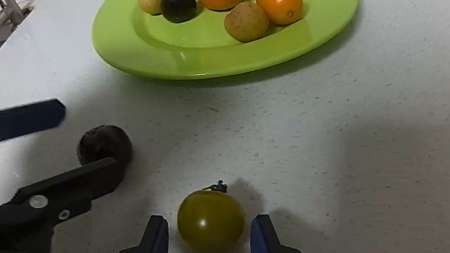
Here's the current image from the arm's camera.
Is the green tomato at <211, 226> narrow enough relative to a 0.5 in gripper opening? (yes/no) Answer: No.
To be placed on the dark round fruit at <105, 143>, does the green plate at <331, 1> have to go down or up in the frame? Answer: Down.
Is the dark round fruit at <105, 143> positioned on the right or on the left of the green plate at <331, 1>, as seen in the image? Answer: Left.
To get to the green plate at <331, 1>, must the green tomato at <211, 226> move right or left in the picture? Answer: Right.
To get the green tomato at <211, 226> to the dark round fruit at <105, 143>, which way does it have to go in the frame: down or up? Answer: Up.
